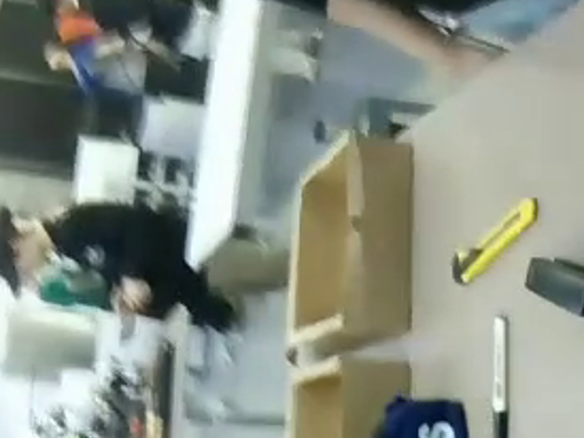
For my depth test, please say which of the spot at (510, 228) and the spot at (323, 198) is the farther object. Tell me briefly. the spot at (323, 198)
So how far is the spot at (510, 228) from the spot at (447, 300)? Tell me briefly. Roughly 14.3 cm in a straight line.
Which one is deeper in the image, the spot at (300, 413) or the spot at (24, 24)? Answer in a sentence. The spot at (24, 24) is further.
Report the depth value at the spot at (179, 64). Tell me briefly. 468.1 cm from the camera.
